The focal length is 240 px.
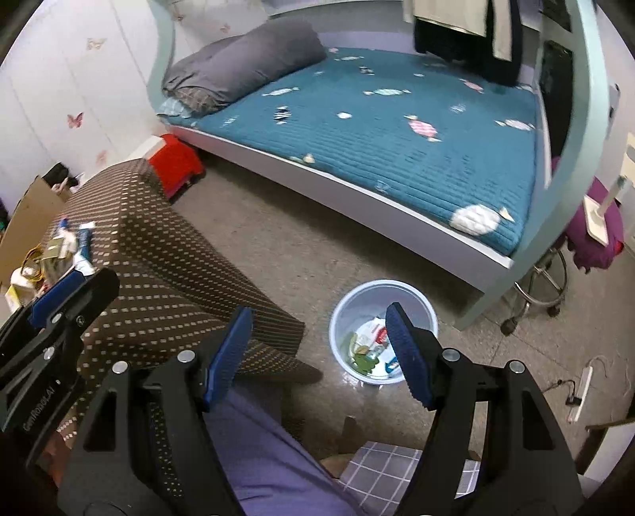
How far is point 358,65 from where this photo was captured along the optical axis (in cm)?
104.0

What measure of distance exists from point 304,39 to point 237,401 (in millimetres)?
1590

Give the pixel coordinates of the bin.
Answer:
(383, 332)

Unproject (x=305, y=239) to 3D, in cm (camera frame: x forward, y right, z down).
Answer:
(100.8, -5.8, -1.9)

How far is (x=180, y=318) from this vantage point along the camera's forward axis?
0.766 ft

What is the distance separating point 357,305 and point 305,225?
513 millimetres

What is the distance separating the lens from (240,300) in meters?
0.447

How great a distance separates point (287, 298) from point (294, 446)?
0.642m

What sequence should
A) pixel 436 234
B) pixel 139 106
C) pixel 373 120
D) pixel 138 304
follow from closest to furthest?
1. pixel 138 304
2. pixel 436 234
3. pixel 373 120
4. pixel 139 106

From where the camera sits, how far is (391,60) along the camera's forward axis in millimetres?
1027

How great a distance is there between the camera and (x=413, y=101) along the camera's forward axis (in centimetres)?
71.1

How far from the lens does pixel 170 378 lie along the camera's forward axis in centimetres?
6.0

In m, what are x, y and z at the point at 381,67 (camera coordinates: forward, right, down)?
(0.973, 0.311, -0.891)

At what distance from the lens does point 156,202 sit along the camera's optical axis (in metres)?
0.280

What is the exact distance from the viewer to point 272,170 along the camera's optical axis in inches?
30.93

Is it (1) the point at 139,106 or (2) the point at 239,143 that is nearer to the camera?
(2) the point at 239,143

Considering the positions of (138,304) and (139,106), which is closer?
(138,304)

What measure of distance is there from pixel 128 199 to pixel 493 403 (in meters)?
0.355
